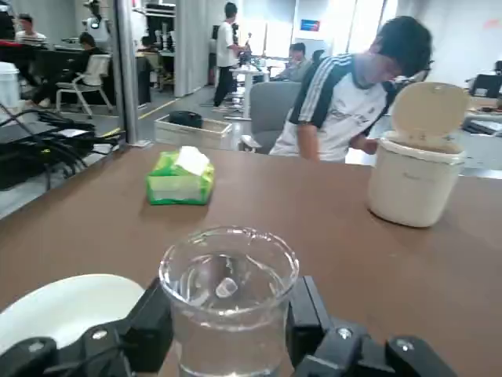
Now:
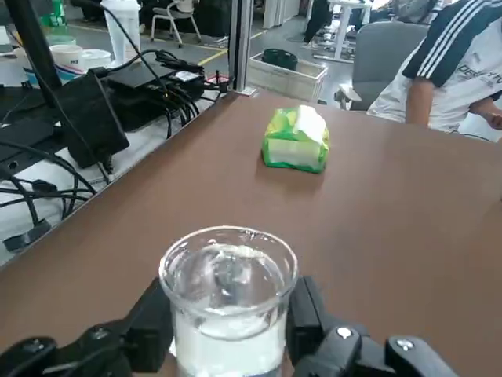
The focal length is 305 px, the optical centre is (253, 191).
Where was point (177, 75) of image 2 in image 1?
[60, 132]
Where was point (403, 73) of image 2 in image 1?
[290, 120]
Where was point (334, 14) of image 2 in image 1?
[239, 82]
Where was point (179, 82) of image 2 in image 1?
[62, 138]
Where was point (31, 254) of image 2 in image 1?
out of view
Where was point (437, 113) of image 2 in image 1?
[324, 150]
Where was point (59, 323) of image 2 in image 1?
out of view
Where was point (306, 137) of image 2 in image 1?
[185, 172]
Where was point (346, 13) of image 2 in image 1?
[248, 80]
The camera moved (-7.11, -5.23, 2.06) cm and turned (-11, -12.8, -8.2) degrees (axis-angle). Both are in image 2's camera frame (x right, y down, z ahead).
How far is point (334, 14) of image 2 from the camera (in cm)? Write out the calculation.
In image 1: (239, 82)
Lens distortion: small
Without the rotation = (239, 82) rotated by (11, 12.8, 8.2) degrees = (332, 11)
Parallax in y = 11 - 14 = -3 px, too small to triangulate
Depth by eye ≈ 552.4 cm
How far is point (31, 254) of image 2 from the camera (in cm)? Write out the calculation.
In image 1: out of view, so can't triangulate
Depth by eye ≈ 33.0 cm
